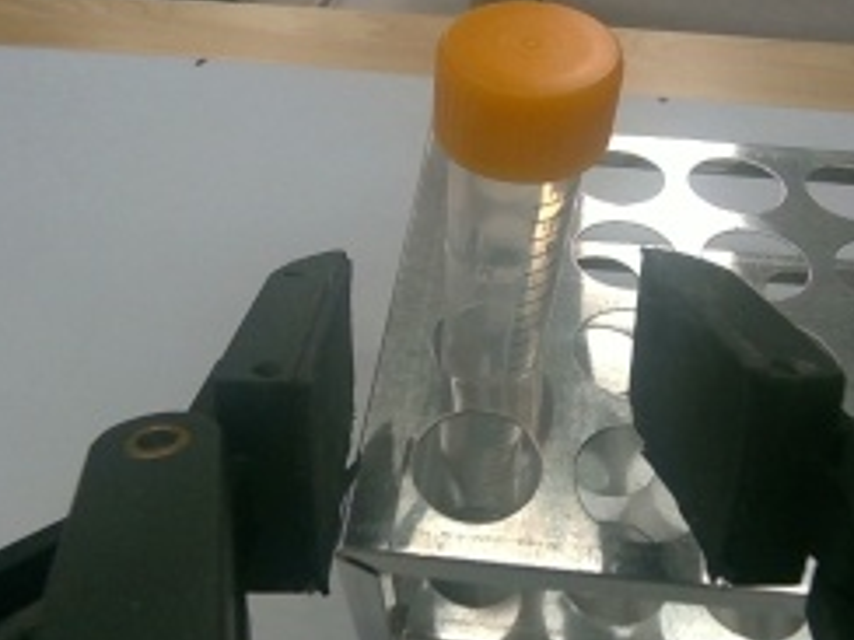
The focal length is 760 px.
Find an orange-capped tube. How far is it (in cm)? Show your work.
Position in the image: (526, 50)
Opposite edges: (435, 90), (617, 90)
Apparent size = 617 - 435 = 182 px
Physical size ≈ 2.0 cm
Depth = focal length × physical size / apparent size = 760 × 2.0 / 182 = 8.4 cm
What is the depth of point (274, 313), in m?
0.091
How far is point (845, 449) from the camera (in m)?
0.072
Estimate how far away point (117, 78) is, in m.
0.328
